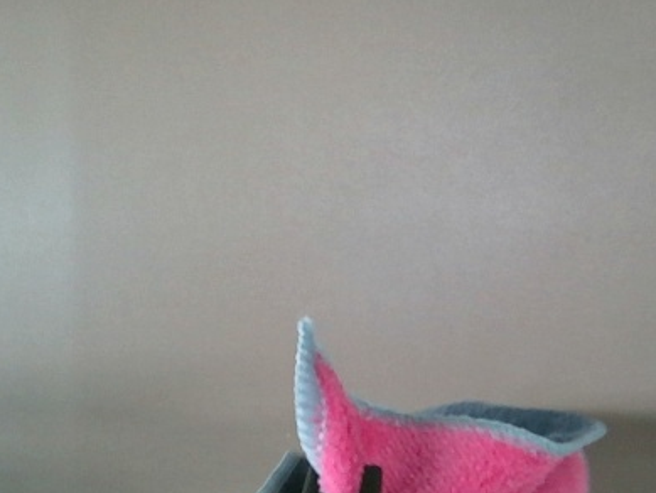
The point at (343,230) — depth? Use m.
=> 0.470 m.
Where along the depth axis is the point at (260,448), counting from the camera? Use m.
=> 0.490 m.
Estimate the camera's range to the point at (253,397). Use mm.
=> 493 mm.
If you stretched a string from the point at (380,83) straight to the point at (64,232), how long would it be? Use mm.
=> 295 mm.
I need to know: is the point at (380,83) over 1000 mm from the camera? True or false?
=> False.
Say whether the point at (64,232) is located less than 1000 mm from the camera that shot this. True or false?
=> True.
